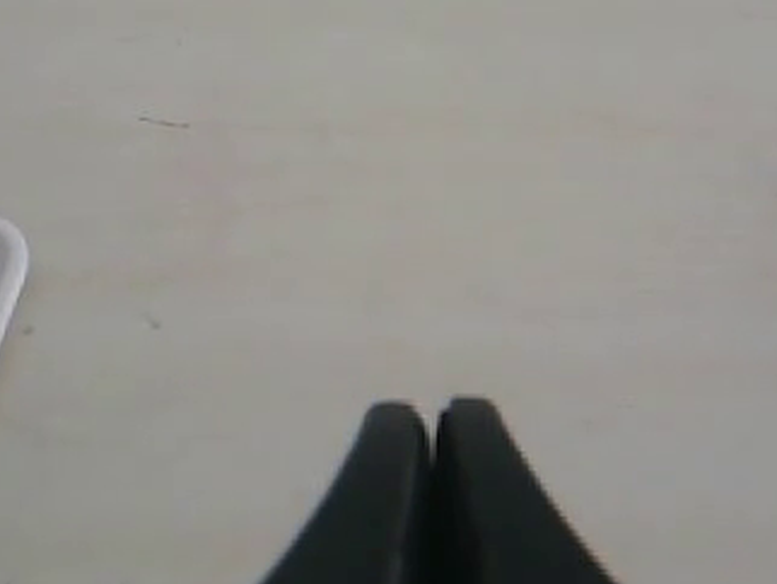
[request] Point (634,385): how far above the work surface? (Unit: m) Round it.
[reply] about 0.00 m
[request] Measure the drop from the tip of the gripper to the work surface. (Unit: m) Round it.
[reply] about 0.17 m
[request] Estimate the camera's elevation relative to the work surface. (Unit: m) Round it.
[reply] about 0.27 m
